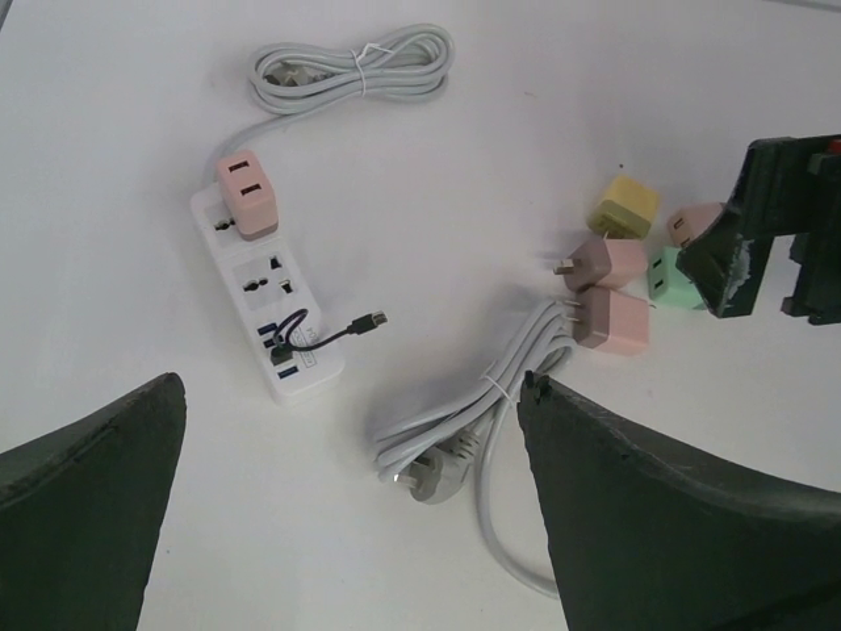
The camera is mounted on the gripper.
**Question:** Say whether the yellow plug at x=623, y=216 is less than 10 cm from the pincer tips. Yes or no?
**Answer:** No.

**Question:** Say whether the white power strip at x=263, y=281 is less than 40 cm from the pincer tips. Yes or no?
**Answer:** Yes.

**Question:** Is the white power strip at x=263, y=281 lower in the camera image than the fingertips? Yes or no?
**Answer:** No.

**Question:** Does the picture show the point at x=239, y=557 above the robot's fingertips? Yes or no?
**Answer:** No.

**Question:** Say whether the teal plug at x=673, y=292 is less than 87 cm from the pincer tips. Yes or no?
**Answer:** Yes.

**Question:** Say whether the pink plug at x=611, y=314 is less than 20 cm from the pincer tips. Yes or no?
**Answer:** No.

